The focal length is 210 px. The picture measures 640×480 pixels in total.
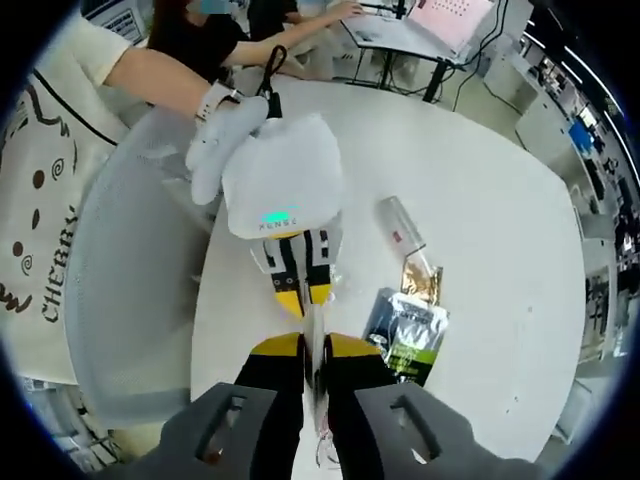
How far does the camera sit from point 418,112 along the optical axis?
0.379 m

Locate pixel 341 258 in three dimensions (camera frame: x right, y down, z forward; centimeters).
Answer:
(3.2, 2.3, 27.7)

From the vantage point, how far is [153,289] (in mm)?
232

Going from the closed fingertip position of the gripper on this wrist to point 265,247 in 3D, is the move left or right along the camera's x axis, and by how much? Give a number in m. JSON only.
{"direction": "left", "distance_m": 0.056}

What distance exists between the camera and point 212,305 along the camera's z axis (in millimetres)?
255

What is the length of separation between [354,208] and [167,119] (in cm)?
30.0

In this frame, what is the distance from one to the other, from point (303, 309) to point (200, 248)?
210 millimetres

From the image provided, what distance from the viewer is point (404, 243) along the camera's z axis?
0.860 ft

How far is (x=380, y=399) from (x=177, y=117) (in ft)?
1.137

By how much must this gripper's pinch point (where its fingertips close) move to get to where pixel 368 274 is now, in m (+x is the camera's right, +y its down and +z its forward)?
(0.057, -0.011, 0.144)

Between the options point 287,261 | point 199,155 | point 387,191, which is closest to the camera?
point 199,155

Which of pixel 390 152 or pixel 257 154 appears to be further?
pixel 390 152

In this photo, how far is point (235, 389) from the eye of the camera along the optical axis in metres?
0.055

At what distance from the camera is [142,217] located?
0.706 ft

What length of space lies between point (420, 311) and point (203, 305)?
0.979 feet

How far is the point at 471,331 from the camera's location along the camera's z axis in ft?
0.800

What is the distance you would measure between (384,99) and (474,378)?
0.583m

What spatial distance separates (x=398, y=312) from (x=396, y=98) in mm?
459

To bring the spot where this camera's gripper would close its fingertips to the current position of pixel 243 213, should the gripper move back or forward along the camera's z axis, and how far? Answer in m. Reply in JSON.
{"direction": "back", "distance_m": 0.032}

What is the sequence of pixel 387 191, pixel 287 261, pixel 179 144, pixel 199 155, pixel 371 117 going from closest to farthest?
pixel 199 155, pixel 287 261, pixel 179 144, pixel 387 191, pixel 371 117

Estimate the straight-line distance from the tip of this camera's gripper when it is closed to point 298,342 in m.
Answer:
0.036

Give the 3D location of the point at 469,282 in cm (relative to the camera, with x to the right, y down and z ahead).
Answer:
(24.2, 6.6, 26.8)

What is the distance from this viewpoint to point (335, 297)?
261mm

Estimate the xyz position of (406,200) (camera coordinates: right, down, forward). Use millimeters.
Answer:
(140, -63, 306)

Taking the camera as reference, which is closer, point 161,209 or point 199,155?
point 199,155

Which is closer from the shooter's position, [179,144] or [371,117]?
[179,144]

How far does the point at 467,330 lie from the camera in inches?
9.64
